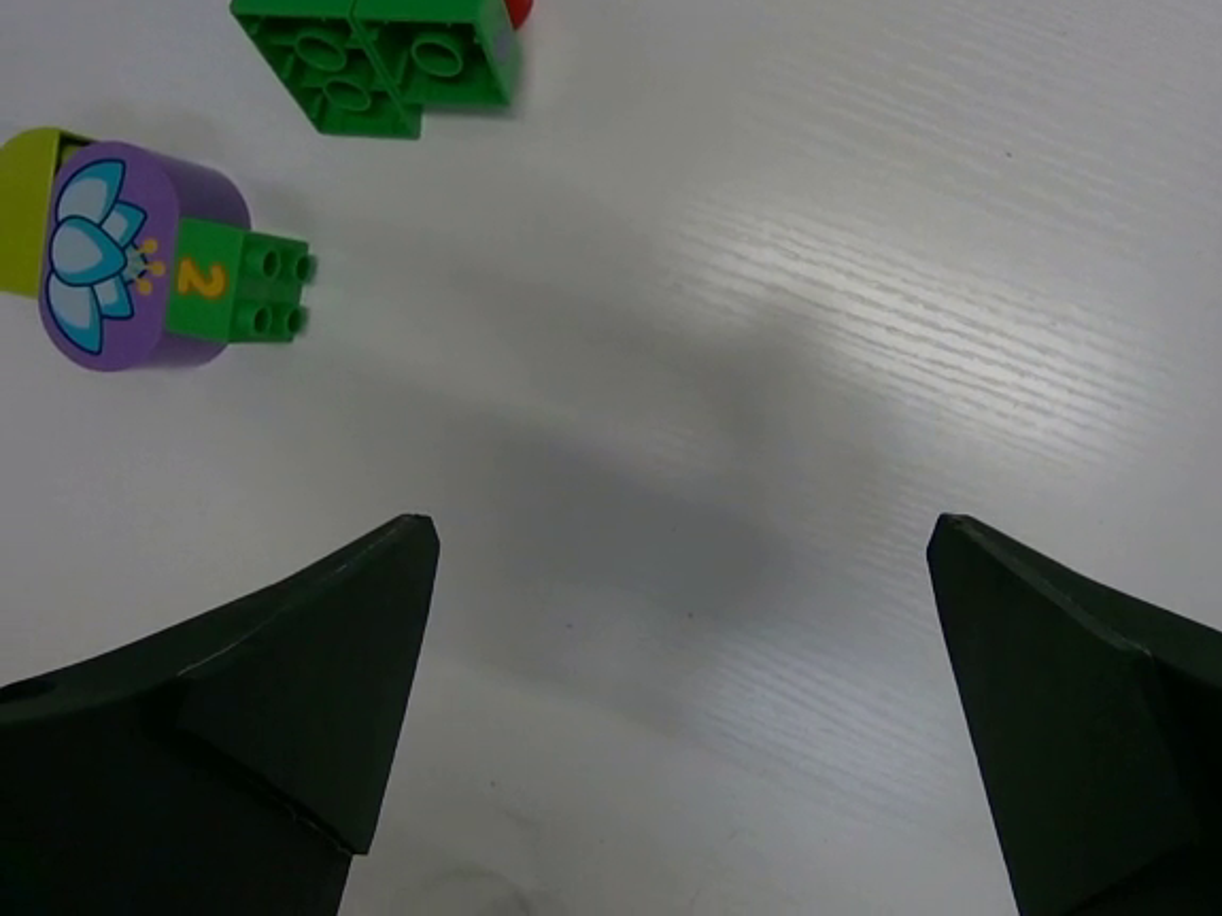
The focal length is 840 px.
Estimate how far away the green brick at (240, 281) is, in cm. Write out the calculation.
Real size ≈ 3.0 cm
Opposite edges: (231, 340), (249, 233)
Apparent size = √((249 − 231)² + (340 − 233)²) = 109 px
Depth = focal length × real size ÷ apparent size = 840 × 3.0 ÷ 109 = 23.1 cm
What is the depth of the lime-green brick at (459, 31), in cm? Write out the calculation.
Real size ≈ 3.9 cm
Opposite edges: (360, 31), (515, 31)
Apparent size = 515 − 360 = 155 px
Depth = focal length × real size ÷ apparent size = 840 × 3.9 ÷ 155 = 21.1 cm
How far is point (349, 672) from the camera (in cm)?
11.2
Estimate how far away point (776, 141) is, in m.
0.235
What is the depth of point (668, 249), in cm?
24.1
